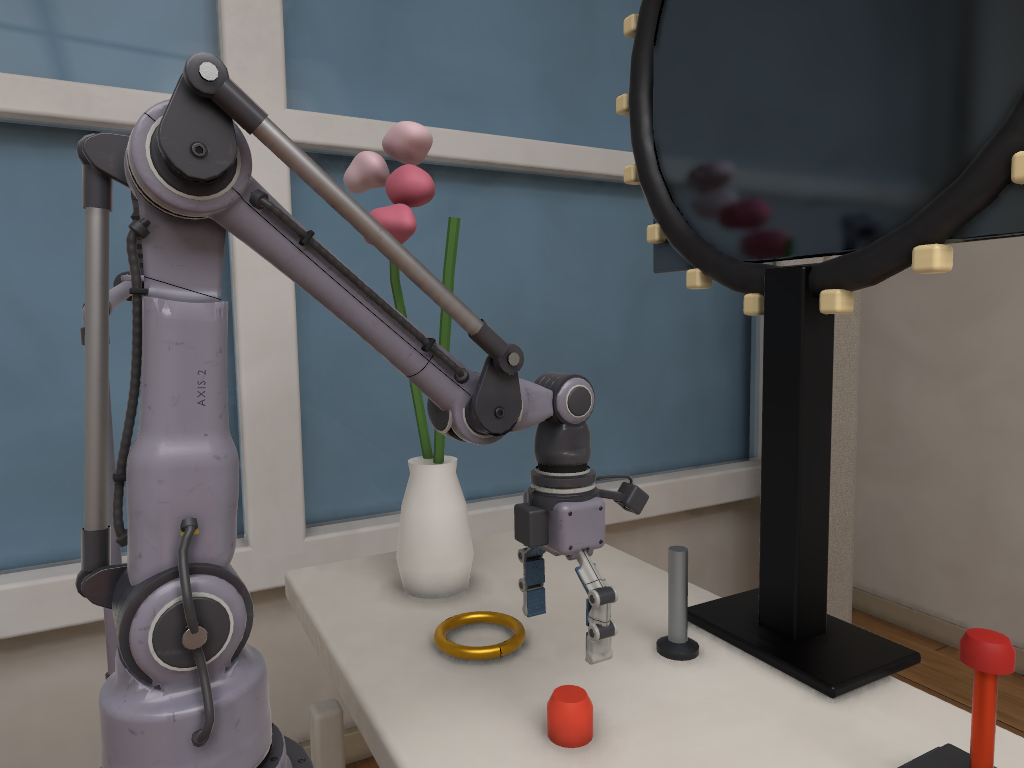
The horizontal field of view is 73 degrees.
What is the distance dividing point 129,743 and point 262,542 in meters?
1.324

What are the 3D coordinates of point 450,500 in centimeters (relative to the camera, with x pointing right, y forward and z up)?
(-9.2, 103.2, -17.4)

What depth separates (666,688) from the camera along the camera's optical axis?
2.527ft

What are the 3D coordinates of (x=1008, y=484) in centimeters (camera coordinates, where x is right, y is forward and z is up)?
(171.7, 238.8, -34.7)

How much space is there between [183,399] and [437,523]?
1.969ft

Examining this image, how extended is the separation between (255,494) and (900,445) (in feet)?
7.852

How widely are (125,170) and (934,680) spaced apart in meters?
2.784

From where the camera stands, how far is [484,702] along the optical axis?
0.748m

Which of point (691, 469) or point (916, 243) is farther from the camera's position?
point (691, 469)

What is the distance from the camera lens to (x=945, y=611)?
8.544ft

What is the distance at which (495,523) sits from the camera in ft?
6.609

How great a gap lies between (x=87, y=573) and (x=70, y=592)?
49.35 inches

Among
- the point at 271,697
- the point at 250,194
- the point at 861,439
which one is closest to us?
the point at 250,194

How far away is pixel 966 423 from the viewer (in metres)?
2.499

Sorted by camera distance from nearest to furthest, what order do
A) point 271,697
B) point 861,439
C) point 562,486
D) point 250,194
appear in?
point 250,194 < point 562,486 < point 271,697 < point 861,439

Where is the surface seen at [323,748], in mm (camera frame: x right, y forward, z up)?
(-312, 1142, -603)

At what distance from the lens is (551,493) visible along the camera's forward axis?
25.43 inches

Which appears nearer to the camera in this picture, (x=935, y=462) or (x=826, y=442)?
(x=826, y=442)

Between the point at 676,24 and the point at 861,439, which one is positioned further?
the point at 861,439

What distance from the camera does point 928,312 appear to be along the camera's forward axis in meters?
2.596

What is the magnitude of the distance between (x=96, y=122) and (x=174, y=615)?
143.1 cm

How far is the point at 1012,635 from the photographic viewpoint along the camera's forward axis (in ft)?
7.889

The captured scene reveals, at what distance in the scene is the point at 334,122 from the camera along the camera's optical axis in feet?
5.626
